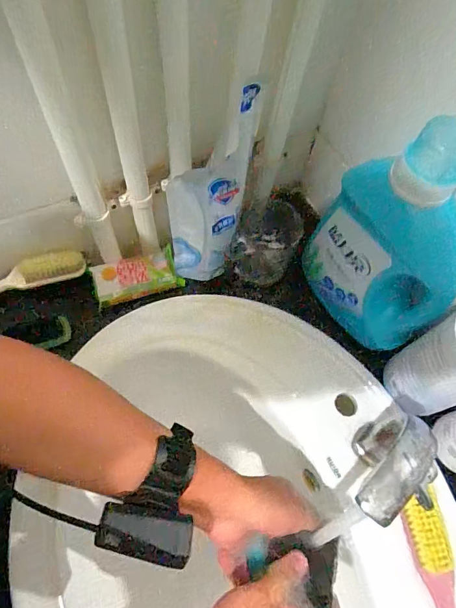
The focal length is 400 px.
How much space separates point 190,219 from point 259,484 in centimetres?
28.4

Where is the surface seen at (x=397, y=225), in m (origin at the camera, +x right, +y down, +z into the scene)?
(0.168, -0.079, 0.400)

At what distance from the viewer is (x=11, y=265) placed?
503 mm

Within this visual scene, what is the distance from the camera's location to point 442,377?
0.405 m

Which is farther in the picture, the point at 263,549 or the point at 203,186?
the point at 203,186

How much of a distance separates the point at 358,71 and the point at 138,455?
501 millimetres

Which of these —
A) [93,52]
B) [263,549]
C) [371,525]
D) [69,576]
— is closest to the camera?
[93,52]

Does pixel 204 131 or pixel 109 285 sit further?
pixel 109 285

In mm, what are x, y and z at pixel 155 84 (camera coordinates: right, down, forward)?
(-67, -203, 371)

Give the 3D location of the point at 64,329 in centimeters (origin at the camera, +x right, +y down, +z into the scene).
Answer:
(-20.8, 3.2, 51.3)

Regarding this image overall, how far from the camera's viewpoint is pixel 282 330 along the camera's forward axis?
520mm

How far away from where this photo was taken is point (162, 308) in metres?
0.519

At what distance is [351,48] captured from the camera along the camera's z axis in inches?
18.34

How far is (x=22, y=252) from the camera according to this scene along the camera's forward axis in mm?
497

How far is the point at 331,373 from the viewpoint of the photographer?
50.7 cm

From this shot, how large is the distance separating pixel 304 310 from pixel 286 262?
0.068 m

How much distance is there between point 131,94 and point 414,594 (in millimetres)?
576

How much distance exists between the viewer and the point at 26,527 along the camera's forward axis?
40.8cm

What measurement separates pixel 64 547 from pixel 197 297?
311mm

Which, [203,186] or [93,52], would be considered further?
[203,186]

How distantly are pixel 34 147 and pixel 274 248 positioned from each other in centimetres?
29.0

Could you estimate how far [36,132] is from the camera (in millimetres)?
384

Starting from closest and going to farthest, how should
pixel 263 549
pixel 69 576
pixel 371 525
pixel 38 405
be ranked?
pixel 38 405, pixel 263 549, pixel 69 576, pixel 371 525
